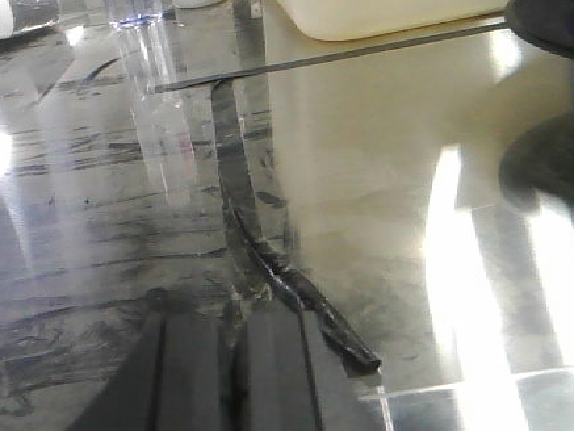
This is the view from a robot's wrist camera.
What distance is the surface at <254, 205> from the camera at? Reply in plain English.
The estimated depth of the surface at <254, 205> from the camera is 308 mm.

What's the distance between the surface at <260, 346> and the surface at <254, 205>? Reply in plain English.
From the surface at <260, 346> to the surface at <254, 205> it is 214 mm.

Distance of the surface at <288, 242> relative to the surface at <238, 139>? Reply in plain English.
The actual distance between the surface at <238, 139> and the surface at <288, 242> is close to 121 mm.

how far the surface at <351, 13> from the surface at <130, 419>
Reply in plain English.
Measured in 3D, the distance from the surface at <351, 13> to the surface at <130, 419> is 462 mm.

Relative to the camera, is the surface at <238, 139> farther off than the surface at <351, 13>? True or false?
False.

Where along the depth axis is the surface at <130, 419>, counting from the camera? Reply in plain English.
The z-distance from the camera to the surface at <130, 419> is 82 mm.

Camera distance of the surface at <260, 346>? Reply in plain English.
The camera depth at the surface at <260, 346> is 96 mm.

Tell me the distance from the camera to the surface at <288, 242>. Reply in plain English.
The camera is separated from the surface at <288, 242> by 277 mm.

